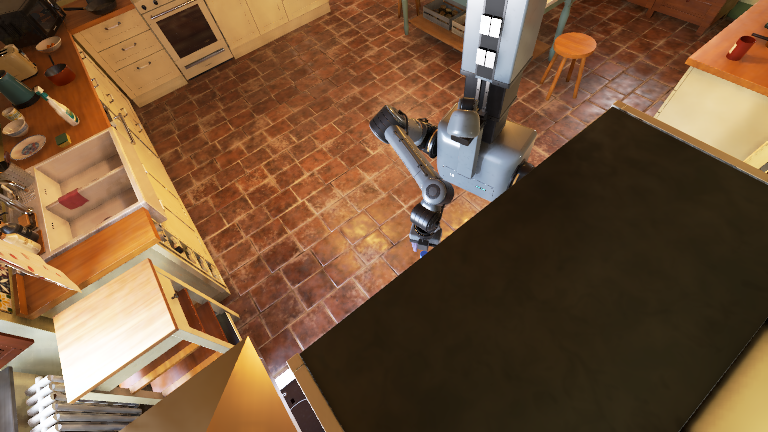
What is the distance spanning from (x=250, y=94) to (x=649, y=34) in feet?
13.88

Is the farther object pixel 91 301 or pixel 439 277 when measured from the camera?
pixel 91 301

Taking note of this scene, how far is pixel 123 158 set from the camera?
1981 millimetres

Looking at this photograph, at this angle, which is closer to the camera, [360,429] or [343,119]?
[360,429]

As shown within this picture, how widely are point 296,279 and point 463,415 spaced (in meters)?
2.24

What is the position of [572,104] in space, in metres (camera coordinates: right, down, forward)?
(1.712, -1.013, 3.049)

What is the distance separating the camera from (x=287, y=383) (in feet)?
4.04

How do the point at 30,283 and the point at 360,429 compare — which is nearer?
the point at 360,429

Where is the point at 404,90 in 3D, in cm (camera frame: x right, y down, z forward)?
(20.9, -128.1, 342.8)

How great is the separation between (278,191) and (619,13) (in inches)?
162.04

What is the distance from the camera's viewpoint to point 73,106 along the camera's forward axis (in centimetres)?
236.2

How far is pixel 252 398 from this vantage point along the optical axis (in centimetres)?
55.5

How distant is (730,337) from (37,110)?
359.3cm

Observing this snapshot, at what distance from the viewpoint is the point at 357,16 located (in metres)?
4.30

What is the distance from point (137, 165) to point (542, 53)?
3536 mm

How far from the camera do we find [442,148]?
126.8cm

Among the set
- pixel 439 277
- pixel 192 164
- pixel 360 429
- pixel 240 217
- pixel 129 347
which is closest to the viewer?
pixel 360 429

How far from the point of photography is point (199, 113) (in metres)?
3.62

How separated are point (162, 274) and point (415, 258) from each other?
1528 millimetres

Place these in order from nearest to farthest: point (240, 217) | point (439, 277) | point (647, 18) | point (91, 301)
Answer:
point (439, 277) < point (91, 301) < point (240, 217) < point (647, 18)

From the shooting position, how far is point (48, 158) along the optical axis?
2.06 m

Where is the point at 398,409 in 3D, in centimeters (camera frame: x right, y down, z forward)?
(1.5, 20.3, 35.2)

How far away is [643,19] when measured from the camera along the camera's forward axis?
3590mm
